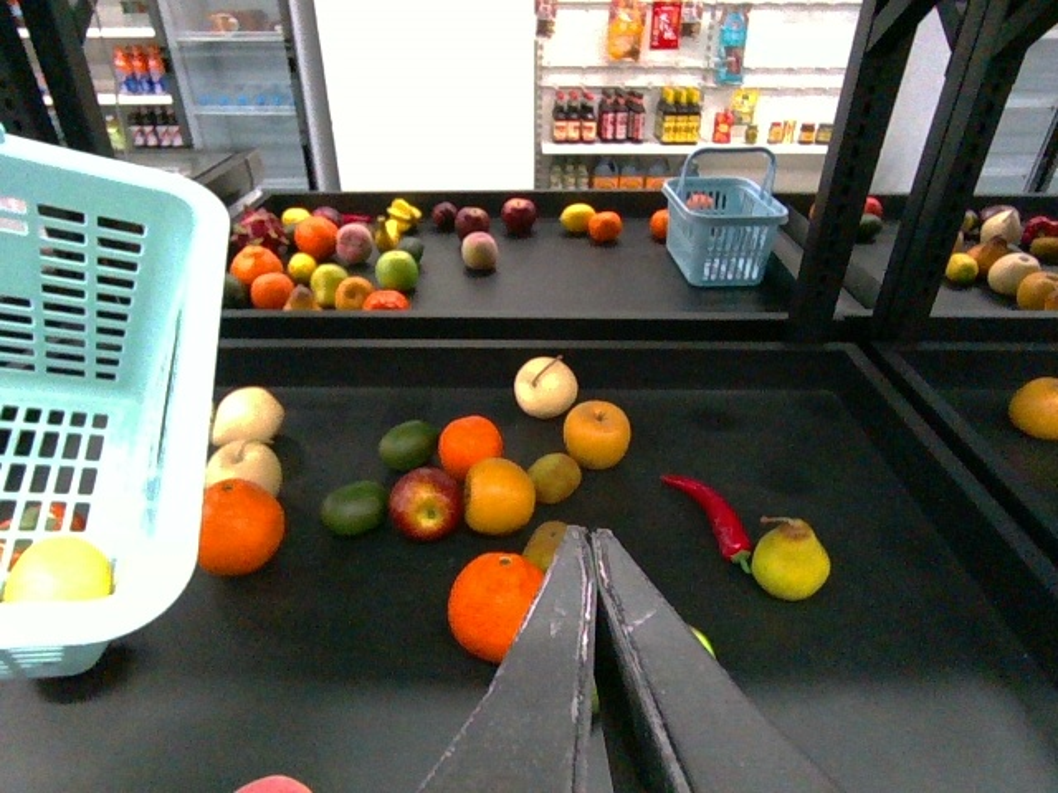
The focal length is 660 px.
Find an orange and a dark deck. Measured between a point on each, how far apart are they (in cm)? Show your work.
Orange: pixel (498, 603), depth ≈ 58.0 cm
Dark deck: pixel (926, 663), depth ≈ 61.5 cm
Difference across the image ≈ 40.8 cm
Depth difference = 61.5 - 58.0 = 3.5 cm
Total distance = sqrt(difference across the image^2 + depth difference^2) = sqrt(40.8^2 + 3.5^2) = 40.9 cm
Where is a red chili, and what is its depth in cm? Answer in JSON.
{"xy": [719, 516], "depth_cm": 75.2}
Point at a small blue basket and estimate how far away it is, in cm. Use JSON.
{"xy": [723, 228], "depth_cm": 132.5}
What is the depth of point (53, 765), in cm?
53.5
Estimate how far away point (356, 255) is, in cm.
144.1
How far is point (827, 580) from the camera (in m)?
0.696
